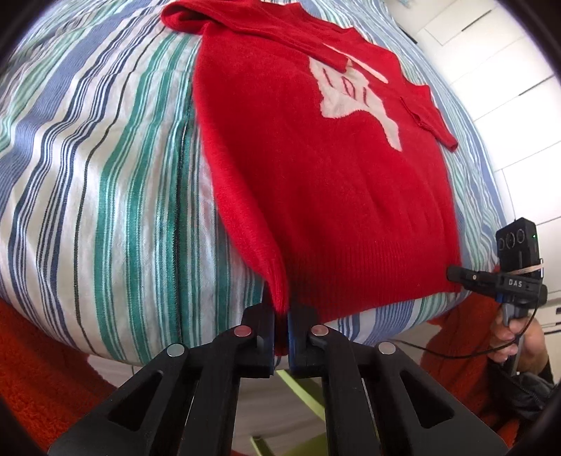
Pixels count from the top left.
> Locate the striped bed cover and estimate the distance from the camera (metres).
(105, 175), 0.087 m
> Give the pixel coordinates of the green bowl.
No green bowl visible
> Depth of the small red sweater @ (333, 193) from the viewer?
0.134 m
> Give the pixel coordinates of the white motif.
(351, 95)
